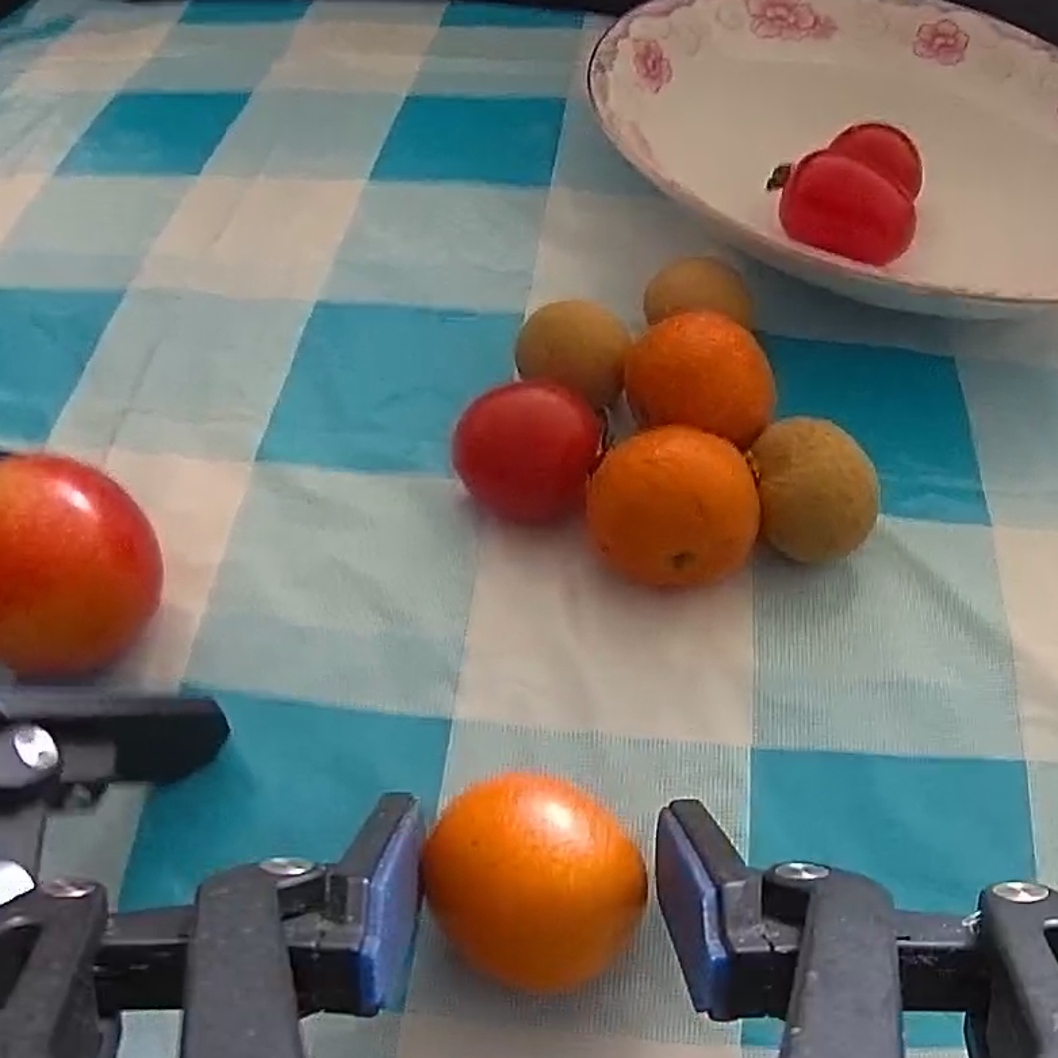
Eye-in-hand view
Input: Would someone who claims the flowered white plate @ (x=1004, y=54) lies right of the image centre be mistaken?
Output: No
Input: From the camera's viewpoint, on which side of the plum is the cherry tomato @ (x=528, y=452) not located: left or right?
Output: Left
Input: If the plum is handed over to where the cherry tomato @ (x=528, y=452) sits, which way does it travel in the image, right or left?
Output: Right
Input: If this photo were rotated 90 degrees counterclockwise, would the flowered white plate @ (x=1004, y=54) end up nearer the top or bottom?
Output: Top
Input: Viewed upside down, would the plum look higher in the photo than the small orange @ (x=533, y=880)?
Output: No
